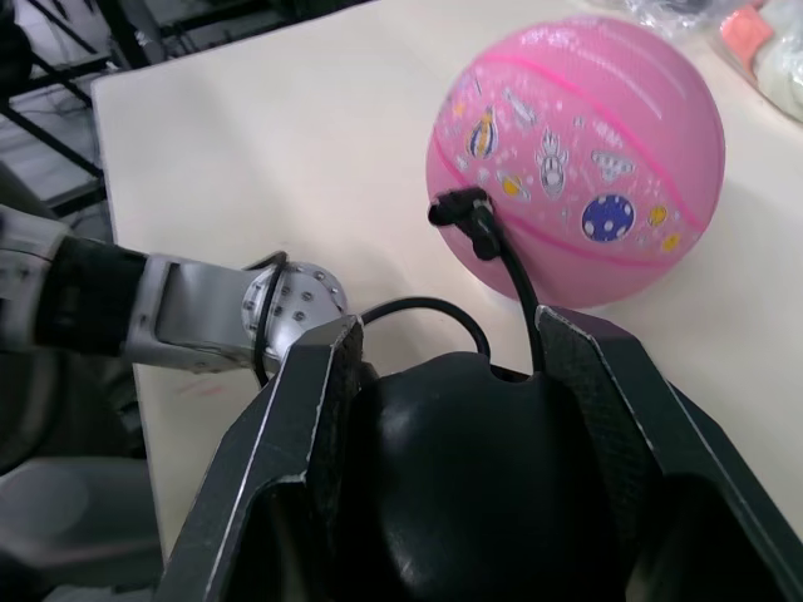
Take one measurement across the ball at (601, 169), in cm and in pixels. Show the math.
Actual size ≈ 16.0 cm
Opposite edges: (479, 56), (689, 249)
Apparent size = √((689 - 479)² + (249 - 56)²) = 285 px
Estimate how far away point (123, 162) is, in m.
0.523
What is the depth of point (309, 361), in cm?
7.6
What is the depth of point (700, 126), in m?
0.247
